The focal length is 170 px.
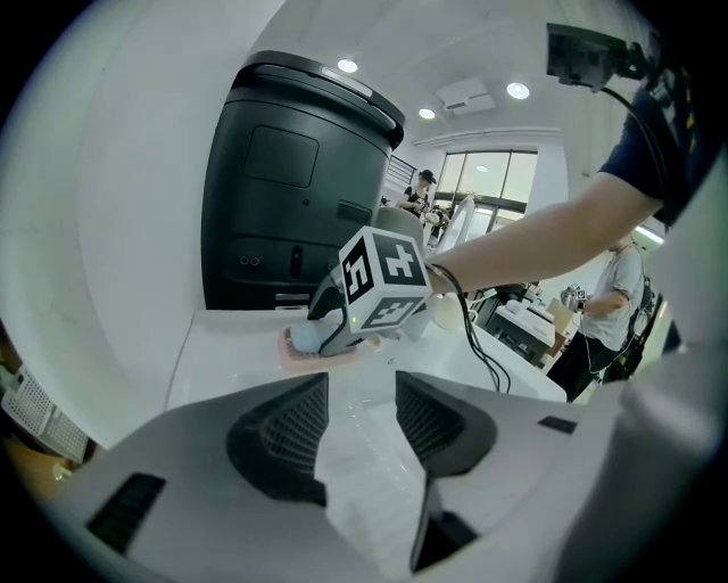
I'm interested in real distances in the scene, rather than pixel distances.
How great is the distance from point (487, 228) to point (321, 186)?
5227 mm

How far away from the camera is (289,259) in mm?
426

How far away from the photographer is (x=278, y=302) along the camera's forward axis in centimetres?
45.7

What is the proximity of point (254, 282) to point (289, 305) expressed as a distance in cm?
12.1

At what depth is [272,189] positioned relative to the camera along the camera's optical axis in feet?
1.094

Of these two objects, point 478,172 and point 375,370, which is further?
point 478,172

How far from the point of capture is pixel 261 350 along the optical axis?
22.3 centimetres

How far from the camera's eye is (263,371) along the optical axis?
197 millimetres

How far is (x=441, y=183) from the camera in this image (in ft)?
16.382

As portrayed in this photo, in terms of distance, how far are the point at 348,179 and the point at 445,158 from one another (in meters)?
6.782

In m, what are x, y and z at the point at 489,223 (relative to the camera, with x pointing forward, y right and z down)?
(3.884, 3.486, -1.767)

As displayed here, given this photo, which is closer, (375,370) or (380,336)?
(375,370)

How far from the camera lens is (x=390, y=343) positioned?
349 millimetres

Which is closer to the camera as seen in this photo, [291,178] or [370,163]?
[291,178]

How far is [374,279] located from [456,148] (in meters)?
6.631

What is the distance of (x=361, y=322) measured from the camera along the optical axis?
0.157 meters

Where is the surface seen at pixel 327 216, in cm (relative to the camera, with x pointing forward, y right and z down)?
(43.4, -9.4, -19.1)

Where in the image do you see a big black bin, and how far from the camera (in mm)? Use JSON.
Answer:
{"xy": [284, 183], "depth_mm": 341}
